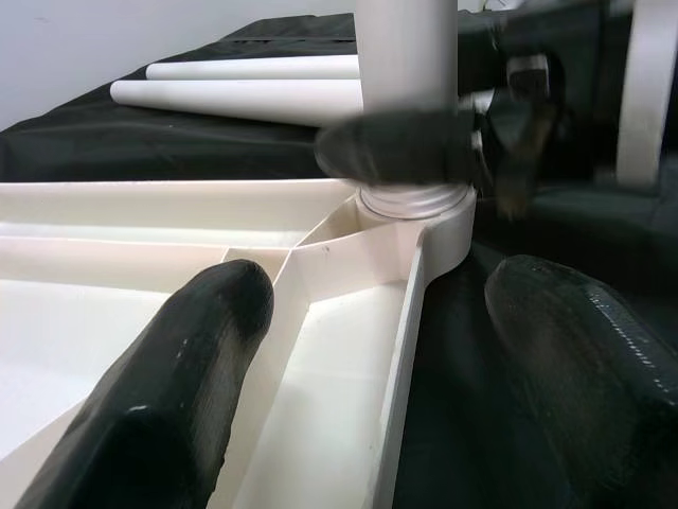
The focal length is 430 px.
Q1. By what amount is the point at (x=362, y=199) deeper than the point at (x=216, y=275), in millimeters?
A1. 106mm

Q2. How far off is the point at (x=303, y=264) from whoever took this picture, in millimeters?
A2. 189mm

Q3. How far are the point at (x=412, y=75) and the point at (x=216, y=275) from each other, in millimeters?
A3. 105mm

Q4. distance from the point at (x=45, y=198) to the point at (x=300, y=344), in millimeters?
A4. 202mm

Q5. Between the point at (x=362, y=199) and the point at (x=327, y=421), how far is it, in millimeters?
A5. 92mm

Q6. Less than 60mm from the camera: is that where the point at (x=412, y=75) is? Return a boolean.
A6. false

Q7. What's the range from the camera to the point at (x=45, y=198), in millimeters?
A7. 266mm

